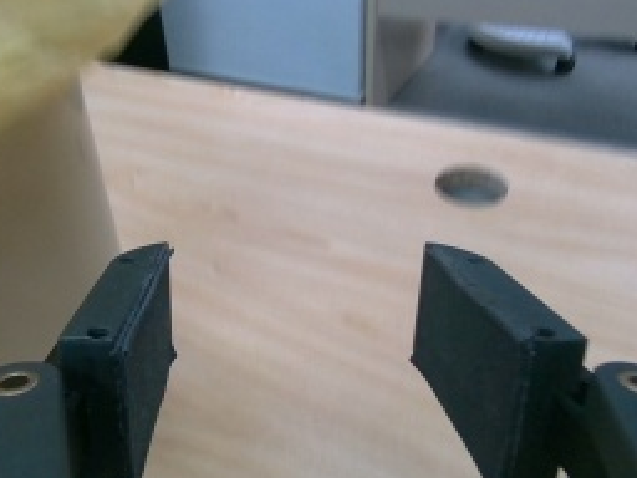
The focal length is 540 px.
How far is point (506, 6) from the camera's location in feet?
4.473

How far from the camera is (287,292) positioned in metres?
0.323

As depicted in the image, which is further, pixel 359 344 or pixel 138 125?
pixel 138 125

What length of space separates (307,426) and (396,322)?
0.081 meters

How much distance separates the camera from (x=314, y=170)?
425mm

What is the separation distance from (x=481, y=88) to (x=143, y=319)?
1.896m

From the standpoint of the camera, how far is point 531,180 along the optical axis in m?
0.405

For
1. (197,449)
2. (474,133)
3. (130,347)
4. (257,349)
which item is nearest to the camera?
(130,347)

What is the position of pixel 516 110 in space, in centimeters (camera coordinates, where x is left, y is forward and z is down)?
(-58.0, 169.9, -38.1)

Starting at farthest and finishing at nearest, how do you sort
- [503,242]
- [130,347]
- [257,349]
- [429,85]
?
[429,85] → [503,242] → [257,349] → [130,347]

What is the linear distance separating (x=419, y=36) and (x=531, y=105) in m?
0.440

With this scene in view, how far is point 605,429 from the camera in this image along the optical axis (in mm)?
66

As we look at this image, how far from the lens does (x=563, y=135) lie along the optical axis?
1.581 m

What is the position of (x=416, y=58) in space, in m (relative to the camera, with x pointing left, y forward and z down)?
(-0.329, 1.921, -0.619)

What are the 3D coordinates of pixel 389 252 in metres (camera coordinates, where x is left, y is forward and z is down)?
(-0.043, 0.348, 0.009)

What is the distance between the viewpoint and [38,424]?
0.056 metres

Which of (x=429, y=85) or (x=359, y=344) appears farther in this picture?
(x=429, y=85)

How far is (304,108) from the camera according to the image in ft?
1.665

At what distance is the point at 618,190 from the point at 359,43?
1285mm

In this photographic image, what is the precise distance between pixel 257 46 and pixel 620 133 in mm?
1065

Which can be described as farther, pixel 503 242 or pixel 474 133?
pixel 474 133

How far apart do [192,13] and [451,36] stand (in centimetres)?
100.2

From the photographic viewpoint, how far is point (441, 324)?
3.79 inches
